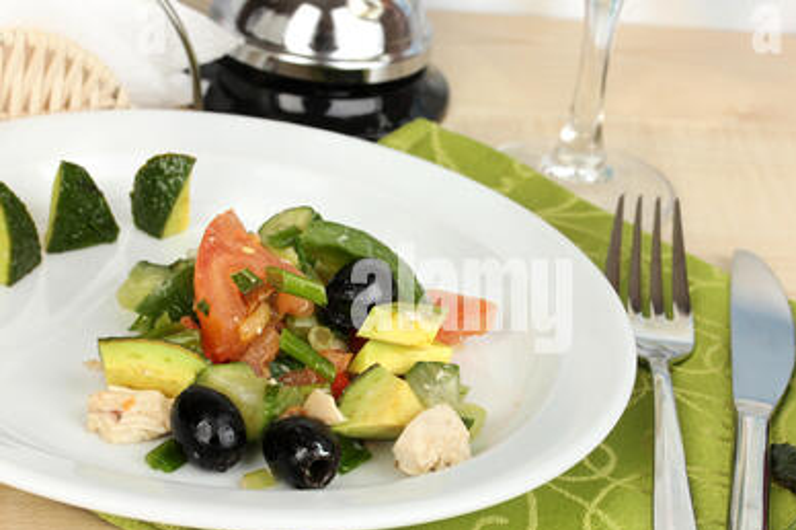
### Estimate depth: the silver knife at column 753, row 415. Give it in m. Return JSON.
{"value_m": 0.741}

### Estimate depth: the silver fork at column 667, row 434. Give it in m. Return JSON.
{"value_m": 0.729}

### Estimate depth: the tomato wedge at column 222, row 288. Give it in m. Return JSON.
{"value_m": 0.720}

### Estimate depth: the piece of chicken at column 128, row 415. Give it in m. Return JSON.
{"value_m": 0.671}

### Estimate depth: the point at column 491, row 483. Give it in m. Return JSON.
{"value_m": 0.641}

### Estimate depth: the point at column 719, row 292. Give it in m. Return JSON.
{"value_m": 0.857}

